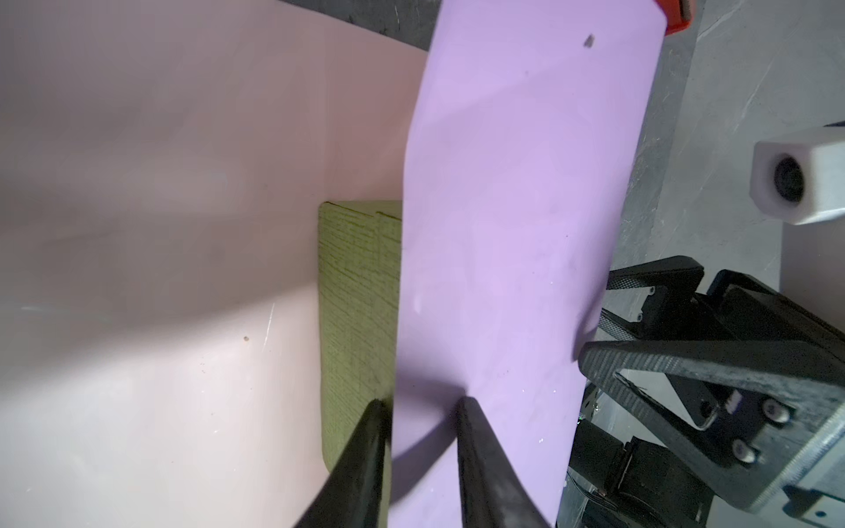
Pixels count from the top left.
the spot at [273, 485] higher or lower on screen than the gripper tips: Lower.
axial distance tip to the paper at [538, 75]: 2cm.
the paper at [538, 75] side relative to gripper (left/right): Right.
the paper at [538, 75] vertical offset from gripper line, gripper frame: Up by 9cm.
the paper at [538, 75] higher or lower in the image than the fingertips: Higher.
